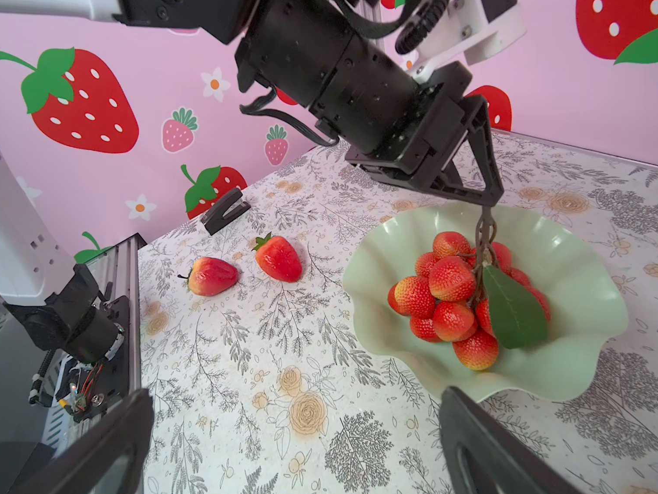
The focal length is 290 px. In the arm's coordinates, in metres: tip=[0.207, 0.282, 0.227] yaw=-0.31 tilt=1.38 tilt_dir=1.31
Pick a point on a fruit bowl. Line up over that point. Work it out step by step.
Fruit bowl: at (549, 370)
Going straight down, the gripper lands: below the image
Error right in the image: about 0.160 m
Error up in the image: about 0.075 m
Image right, in the arm's axes = (cos(yaw), sin(yaw)) = (cos(-0.31), sin(-0.31)) = (0.952, -0.305)
Image up, in the arm's axes = (-sin(yaw), cos(yaw)) = (0.305, 0.952)
Move = error right * image right + error up * image up = 0.160 * (0.952, -0.305) + 0.075 * (0.305, 0.952) = (0.175, 0.023) m
New position = tip + move = (0.207, 0.282) + (0.175, 0.023) = (0.382, 0.305) m
Distance to move = sqrt(0.175^2 + 0.023^2) = 0.177 m
Lined up before moving (within 0.02 m)? 0.177 >= 0.02, so no
